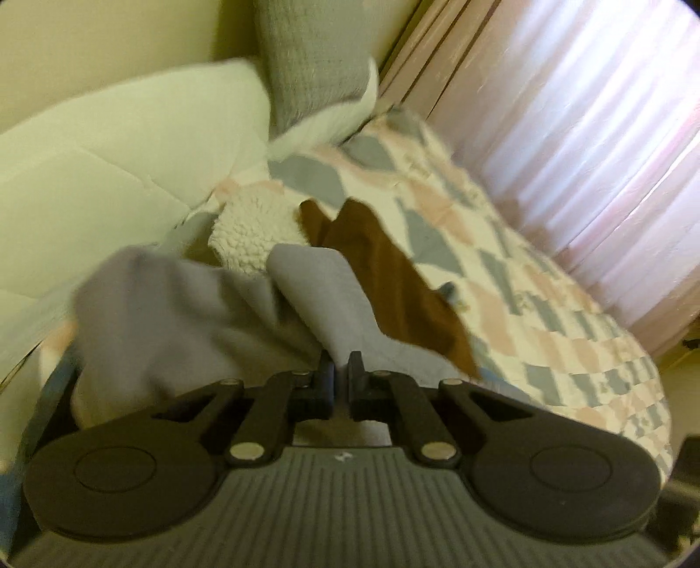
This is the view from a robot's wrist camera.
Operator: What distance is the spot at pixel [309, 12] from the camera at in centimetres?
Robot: 44.1
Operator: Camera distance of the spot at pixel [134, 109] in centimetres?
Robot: 31.1
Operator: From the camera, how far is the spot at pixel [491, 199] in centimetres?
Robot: 162.1
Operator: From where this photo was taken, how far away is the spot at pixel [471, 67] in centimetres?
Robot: 124.9
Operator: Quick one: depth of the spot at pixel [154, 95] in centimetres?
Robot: 33.7
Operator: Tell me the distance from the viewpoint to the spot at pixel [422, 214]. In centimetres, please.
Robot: 67.7
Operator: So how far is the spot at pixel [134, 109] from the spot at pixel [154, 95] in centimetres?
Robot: 4.4
